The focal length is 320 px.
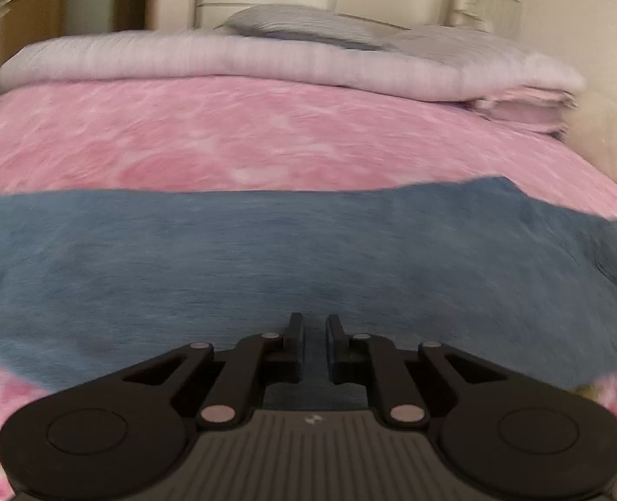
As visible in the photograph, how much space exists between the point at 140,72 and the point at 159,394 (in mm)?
793

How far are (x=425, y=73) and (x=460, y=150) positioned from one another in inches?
13.44

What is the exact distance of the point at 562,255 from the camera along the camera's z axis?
9.89 inches

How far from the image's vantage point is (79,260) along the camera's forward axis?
0.18 meters

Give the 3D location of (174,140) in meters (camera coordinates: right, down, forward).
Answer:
(-0.175, -0.143, 0.379)

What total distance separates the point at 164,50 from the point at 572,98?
1279 mm

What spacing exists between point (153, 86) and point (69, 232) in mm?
544

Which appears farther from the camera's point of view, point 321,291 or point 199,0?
point 199,0

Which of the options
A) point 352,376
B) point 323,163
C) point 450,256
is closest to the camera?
point 352,376

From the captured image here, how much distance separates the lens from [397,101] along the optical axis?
2.277ft

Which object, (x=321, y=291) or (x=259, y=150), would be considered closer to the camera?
(x=321, y=291)

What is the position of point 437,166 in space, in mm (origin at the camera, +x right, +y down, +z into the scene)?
(186, -120, 430)

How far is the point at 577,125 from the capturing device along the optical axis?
776 millimetres

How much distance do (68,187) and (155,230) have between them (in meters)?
0.16

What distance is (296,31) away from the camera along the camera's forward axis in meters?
0.67

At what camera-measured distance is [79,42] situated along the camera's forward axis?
1.895 ft

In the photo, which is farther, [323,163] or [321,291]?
[323,163]

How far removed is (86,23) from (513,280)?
3856 millimetres

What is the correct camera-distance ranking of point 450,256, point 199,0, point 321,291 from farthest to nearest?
point 199,0 → point 450,256 → point 321,291

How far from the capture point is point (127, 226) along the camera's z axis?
0.695 ft

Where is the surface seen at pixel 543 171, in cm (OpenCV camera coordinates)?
(50.1, -16.6, 54.4)

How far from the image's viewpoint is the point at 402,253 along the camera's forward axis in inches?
9.00

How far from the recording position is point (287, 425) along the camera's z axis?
0.194 feet
